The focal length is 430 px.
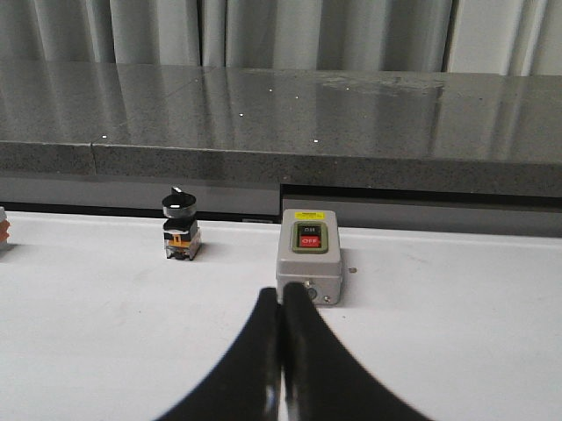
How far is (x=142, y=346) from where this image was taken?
0.353m

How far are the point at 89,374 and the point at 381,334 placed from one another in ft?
0.764

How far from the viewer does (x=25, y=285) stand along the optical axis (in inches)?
16.63

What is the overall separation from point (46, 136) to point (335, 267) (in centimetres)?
39.5

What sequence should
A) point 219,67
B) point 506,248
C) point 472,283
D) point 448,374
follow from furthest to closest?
point 219,67 → point 506,248 → point 472,283 → point 448,374

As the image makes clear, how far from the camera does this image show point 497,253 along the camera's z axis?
48.6cm

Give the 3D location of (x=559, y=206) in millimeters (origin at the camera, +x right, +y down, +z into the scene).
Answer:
(327, 7, 506)

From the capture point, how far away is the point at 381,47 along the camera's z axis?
1.049m

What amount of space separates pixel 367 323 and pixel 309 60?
2.740ft

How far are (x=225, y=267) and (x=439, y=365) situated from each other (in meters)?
0.224

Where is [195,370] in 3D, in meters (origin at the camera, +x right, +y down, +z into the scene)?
(-0.063, 0.130, 0.332)

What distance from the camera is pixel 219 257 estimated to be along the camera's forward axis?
47.4 centimetres

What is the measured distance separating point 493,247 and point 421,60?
707 millimetres

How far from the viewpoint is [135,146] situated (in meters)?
0.508

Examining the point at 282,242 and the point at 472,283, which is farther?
the point at 472,283

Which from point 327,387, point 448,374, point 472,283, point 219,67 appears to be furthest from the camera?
point 219,67

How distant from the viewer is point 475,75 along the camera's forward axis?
3.345 feet

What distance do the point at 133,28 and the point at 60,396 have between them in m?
0.979

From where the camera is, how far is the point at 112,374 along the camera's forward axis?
0.327 meters

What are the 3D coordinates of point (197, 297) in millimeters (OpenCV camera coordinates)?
(-77, 92, 411)

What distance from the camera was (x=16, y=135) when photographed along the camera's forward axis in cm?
53.6

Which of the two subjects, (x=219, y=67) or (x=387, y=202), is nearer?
(x=387, y=202)
